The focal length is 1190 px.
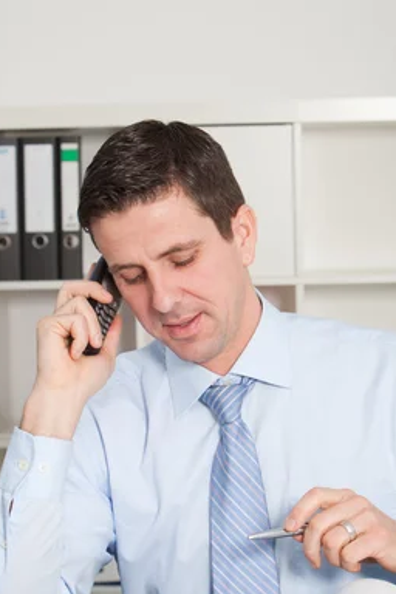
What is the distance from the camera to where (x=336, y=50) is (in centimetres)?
318

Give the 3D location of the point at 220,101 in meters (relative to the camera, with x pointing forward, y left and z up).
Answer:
(2.93, -0.06, 0.48)

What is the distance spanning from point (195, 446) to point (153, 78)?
170 cm

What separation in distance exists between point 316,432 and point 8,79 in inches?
72.0

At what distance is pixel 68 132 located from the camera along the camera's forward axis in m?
3.10

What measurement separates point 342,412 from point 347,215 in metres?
1.56

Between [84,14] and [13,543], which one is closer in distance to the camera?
[13,543]

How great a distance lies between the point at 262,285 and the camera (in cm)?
298

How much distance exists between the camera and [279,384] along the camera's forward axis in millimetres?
1729

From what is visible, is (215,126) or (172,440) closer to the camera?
(172,440)

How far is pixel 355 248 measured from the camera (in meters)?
3.22

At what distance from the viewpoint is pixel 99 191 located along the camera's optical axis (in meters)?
1.60

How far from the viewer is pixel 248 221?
5.77ft

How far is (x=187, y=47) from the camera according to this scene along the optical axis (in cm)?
320

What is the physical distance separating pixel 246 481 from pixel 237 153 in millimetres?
1452

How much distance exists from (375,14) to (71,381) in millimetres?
1882

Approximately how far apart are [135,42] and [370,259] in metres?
0.86

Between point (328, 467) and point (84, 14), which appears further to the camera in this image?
point (84, 14)

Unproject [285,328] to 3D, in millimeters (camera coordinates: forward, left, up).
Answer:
(1783, -131, -48)

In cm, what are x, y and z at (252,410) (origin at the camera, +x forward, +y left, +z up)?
(173, -8, -17)

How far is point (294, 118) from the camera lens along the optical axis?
292 cm
